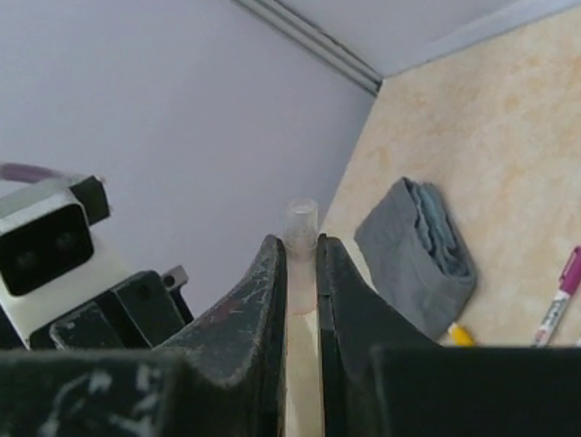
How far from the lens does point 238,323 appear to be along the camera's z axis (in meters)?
0.092

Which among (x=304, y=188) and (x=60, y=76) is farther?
(x=304, y=188)

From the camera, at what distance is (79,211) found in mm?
262

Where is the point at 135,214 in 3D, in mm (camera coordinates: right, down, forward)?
(-227, -8, 838)

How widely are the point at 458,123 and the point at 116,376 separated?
27.46 inches

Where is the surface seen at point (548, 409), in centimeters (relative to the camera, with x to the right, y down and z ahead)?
(1.5, 1.1, 3.3)

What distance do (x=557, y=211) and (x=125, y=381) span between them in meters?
0.516

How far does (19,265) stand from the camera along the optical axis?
257 mm

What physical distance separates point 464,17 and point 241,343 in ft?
2.521

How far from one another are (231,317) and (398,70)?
0.882m

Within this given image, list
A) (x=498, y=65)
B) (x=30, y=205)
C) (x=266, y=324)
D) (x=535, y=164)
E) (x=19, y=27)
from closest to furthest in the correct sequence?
(x=266, y=324) < (x=30, y=205) < (x=535, y=164) < (x=498, y=65) < (x=19, y=27)

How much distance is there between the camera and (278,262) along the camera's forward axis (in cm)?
12.6

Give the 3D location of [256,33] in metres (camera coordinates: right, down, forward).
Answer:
(-0.055, -0.304, 0.909)

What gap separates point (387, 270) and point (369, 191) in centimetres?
20.7

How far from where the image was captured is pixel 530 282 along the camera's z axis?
0.480 metres

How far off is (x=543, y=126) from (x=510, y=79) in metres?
0.107

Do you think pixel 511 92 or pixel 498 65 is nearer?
pixel 511 92

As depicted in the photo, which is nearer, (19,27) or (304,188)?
(19,27)

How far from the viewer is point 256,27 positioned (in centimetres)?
90.9

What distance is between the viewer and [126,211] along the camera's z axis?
83.2 centimetres

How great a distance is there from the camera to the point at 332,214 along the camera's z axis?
34.29 inches

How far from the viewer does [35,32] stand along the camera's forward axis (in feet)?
2.557

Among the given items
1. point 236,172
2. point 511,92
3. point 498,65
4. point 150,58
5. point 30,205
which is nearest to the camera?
point 30,205
